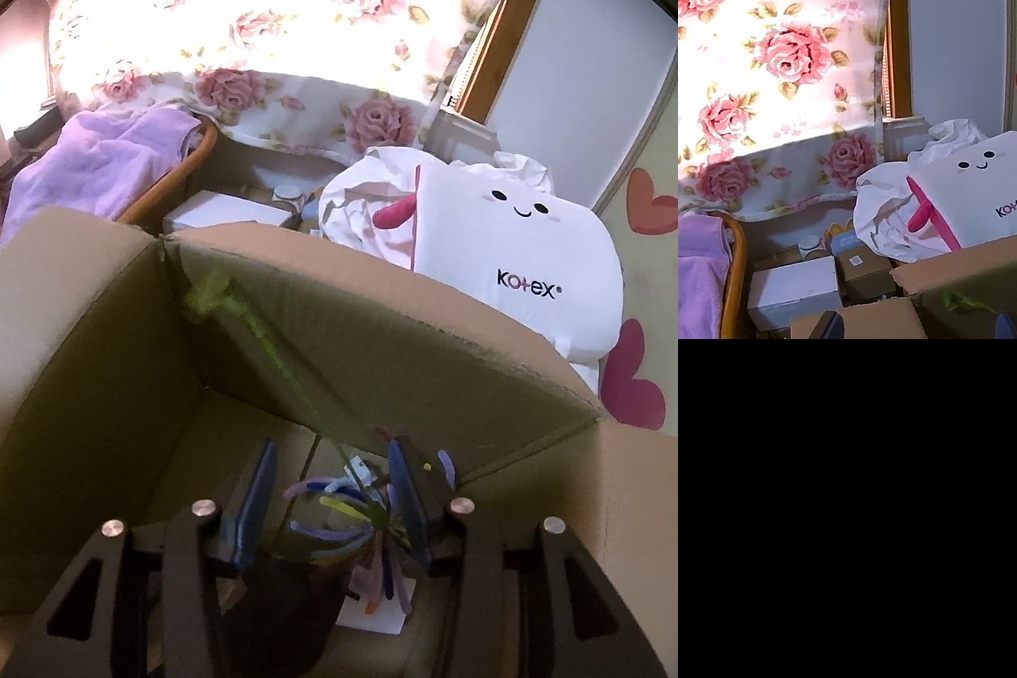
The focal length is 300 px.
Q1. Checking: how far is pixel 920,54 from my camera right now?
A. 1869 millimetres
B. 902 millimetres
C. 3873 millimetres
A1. B

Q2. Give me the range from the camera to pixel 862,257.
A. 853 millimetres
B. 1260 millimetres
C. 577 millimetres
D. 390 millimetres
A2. A

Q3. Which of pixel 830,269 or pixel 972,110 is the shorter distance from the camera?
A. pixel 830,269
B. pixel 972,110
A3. A

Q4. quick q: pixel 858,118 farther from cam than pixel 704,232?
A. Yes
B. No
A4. A

